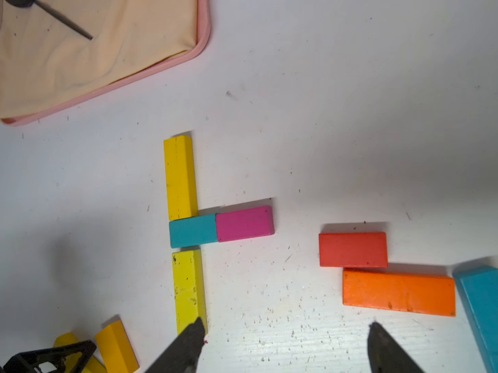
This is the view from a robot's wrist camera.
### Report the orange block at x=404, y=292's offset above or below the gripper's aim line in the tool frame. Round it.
Down by 0.06m.

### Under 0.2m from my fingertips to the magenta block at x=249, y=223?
Yes.

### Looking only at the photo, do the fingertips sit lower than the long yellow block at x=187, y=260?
Yes.

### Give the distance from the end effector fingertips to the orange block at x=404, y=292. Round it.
0.15m.

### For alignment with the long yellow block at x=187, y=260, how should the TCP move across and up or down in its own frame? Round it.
Left by 0.10m and down by 0.08m.

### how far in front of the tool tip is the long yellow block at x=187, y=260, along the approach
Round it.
0.14m.

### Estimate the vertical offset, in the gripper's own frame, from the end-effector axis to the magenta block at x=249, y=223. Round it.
Down by 0.04m.

